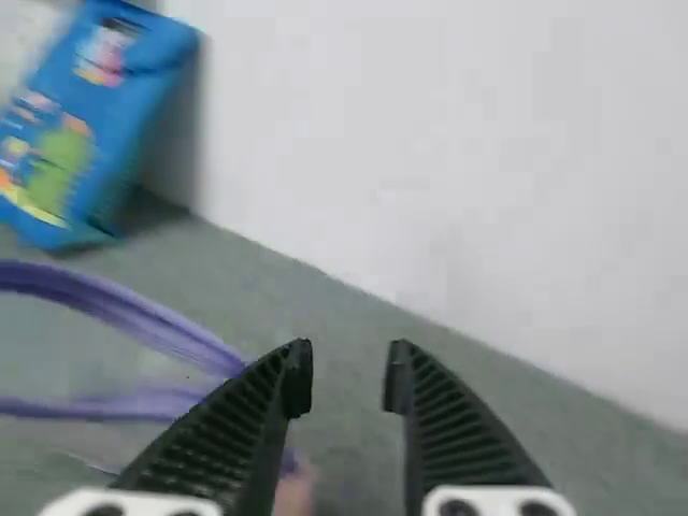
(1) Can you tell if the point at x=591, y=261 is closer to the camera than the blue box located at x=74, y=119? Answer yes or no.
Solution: yes
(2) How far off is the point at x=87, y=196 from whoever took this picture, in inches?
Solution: about 17.9in
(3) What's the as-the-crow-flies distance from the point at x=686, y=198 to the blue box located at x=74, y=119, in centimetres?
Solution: about 50.5cm
